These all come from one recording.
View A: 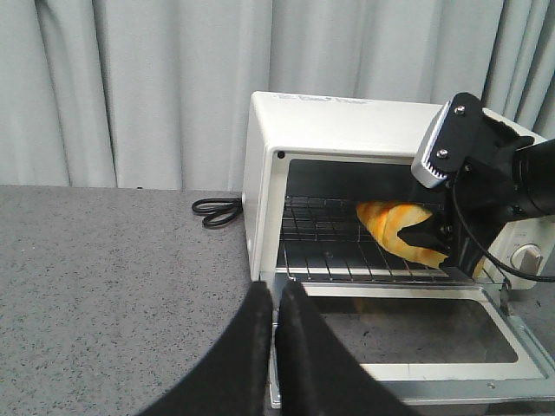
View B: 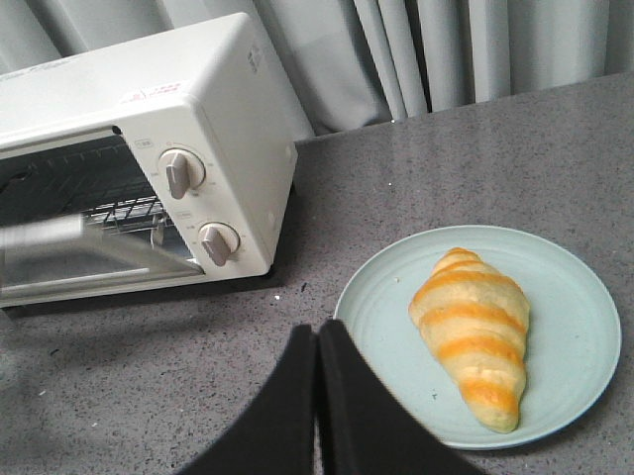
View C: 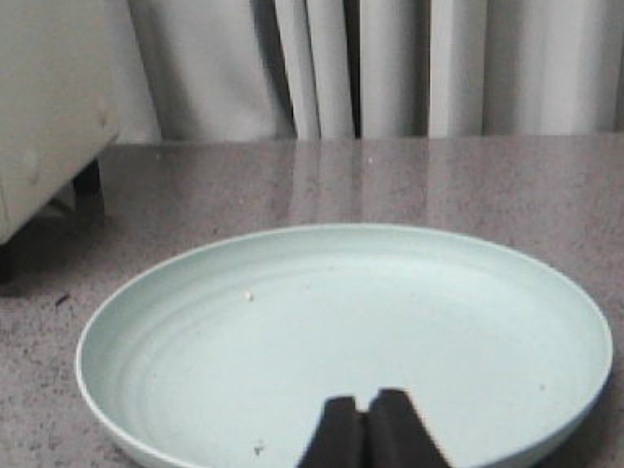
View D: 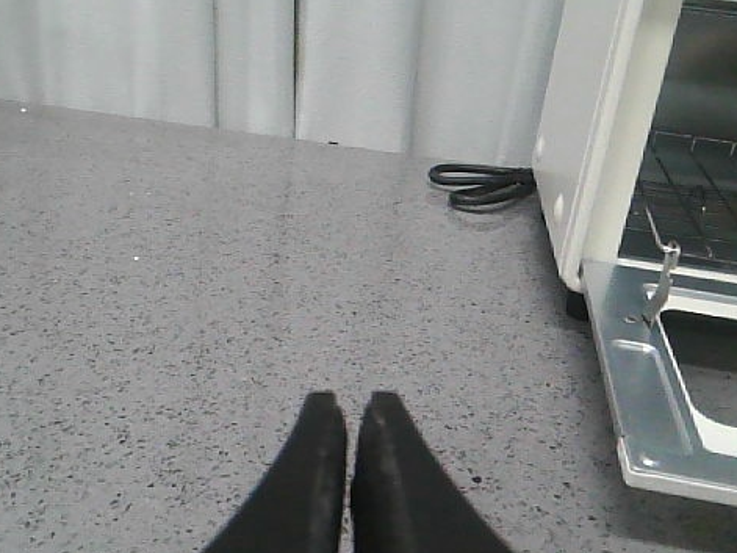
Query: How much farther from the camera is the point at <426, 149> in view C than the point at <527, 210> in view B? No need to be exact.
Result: 17 centimetres
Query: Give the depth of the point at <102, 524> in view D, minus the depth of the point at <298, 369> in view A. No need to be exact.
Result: 20 centimetres
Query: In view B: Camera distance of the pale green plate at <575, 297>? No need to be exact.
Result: ~37 centimetres
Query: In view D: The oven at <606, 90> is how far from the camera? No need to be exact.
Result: ~37 centimetres
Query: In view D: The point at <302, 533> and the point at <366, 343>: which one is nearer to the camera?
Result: The point at <302, 533>
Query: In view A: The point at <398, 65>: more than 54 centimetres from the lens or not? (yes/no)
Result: Yes
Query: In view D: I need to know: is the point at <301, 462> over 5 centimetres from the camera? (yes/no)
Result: Yes
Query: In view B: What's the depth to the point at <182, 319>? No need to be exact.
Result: ~48 centimetres
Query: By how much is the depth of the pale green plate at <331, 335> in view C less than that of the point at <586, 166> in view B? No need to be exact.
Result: 15 centimetres
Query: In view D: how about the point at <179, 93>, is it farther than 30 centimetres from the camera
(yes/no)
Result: Yes
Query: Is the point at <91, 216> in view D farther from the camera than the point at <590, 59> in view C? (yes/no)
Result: No
